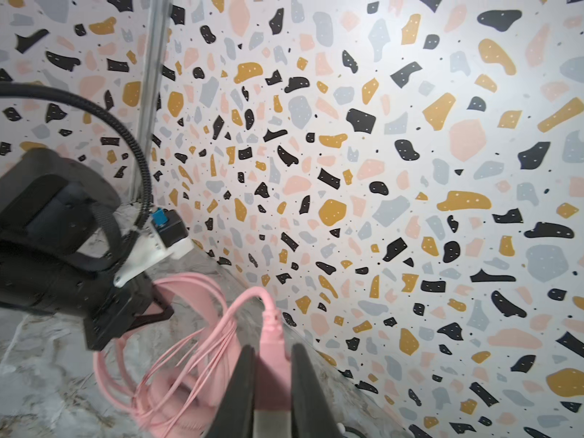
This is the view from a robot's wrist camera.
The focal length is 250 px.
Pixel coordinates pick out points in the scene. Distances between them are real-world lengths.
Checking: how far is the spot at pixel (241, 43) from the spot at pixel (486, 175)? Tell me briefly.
I'd say 21.0 in.
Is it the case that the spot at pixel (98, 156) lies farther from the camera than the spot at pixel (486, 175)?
yes
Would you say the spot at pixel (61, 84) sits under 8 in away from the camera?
no
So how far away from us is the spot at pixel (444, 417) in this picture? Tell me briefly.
That's 23.3 in.
